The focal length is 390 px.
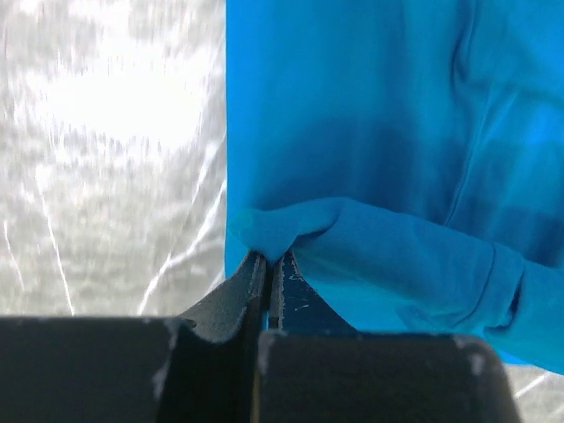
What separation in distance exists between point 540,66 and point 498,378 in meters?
0.18

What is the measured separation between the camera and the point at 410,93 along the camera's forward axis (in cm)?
16.9

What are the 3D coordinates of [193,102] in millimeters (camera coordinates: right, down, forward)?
(-39, -48, 173)

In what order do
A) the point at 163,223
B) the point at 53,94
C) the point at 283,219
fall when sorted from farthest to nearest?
the point at 163,223
the point at 53,94
the point at 283,219

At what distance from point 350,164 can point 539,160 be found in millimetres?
96

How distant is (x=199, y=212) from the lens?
0.20 m

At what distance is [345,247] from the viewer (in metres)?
0.15

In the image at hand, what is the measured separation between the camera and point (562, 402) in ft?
1.02

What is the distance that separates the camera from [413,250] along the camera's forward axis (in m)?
0.15

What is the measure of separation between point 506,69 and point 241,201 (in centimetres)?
13.1

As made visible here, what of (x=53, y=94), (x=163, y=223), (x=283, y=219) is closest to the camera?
(x=283, y=219)

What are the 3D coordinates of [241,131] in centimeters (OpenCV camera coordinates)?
(-1.8, -3.6, 17.6)

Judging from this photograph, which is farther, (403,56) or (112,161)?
(112,161)

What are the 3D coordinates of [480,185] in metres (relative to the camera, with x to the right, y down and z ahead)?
(0.100, -0.013, 0.194)

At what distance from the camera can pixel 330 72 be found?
0.17 metres

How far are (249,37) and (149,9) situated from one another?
41mm

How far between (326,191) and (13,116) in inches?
5.67

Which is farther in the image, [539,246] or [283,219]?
[539,246]

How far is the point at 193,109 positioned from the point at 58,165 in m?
0.07

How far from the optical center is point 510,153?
0.612 feet

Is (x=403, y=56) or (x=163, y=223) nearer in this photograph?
(x=403, y=56)

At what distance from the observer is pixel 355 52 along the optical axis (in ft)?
0.53

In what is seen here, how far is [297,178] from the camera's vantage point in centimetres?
18.7
